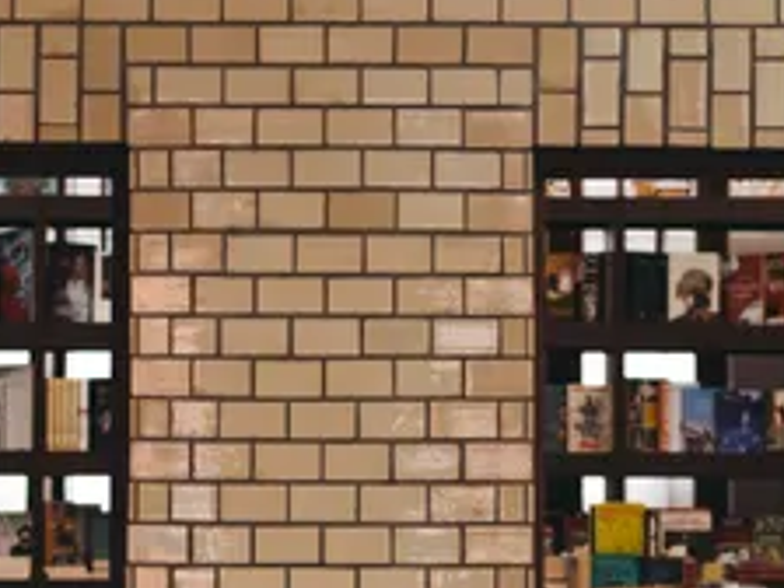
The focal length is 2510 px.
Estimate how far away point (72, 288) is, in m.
10.703
